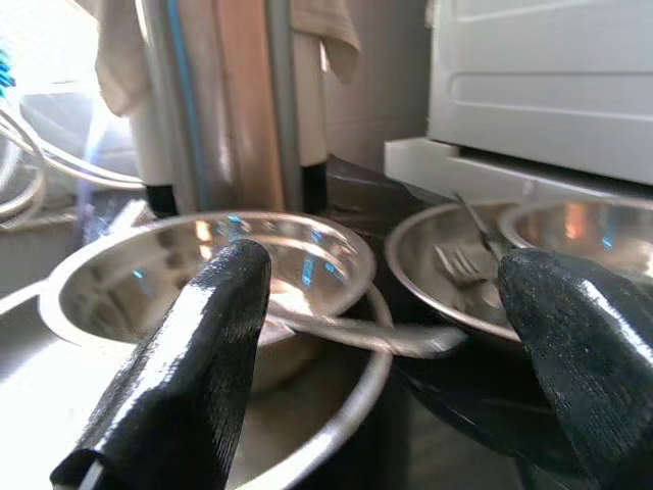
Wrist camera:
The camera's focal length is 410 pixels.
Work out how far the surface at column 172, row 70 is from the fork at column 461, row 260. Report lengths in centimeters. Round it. 25 centimeters
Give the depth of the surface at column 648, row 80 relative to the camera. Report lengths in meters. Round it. 0.31 meters
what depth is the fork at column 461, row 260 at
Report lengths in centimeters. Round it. 26 centimeters
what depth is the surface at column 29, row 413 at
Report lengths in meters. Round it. 0.17 meters
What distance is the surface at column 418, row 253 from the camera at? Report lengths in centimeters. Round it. 26 centimeters
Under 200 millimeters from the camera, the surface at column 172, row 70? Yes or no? no
